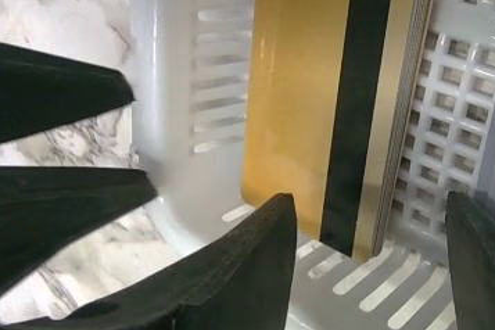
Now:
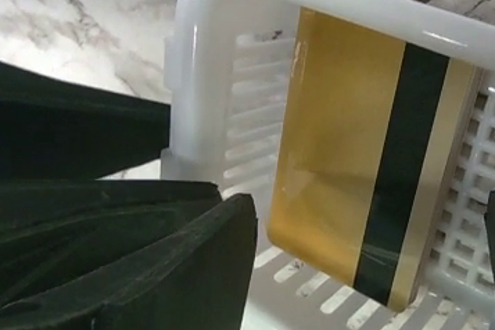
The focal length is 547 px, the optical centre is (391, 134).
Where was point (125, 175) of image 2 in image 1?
[116, 124]
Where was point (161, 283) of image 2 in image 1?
on the gripper
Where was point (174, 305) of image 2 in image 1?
on the gripper
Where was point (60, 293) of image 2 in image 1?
on the gripper
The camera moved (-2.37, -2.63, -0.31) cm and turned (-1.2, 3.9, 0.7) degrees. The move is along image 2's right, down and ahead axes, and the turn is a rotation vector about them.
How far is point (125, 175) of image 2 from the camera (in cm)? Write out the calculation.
Same point in image 1: (116, 124)
Lens distortion: small
Corrected for the turn = (116, 124) rotated by (1.2, -3.9, -0.7) degrees = (67, 116)
Parallax in y = 116 - 175 = -59 px
Pixels from centre = 116 - 134 = -18 px
Depth = (focal length · move down - pixels from centre · move ahead) / parallax = (547 · (-2.63) - (-18) · (-0.31)) / (-59) = (-1438.61 - 5.58) / (-59) = -1444.19 / (-59) = 24.5 cm
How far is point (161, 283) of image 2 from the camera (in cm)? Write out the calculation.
Same point in image 1: it moves with the camera, so can't triangulate
Estimated depth ≈ 8.8 cm
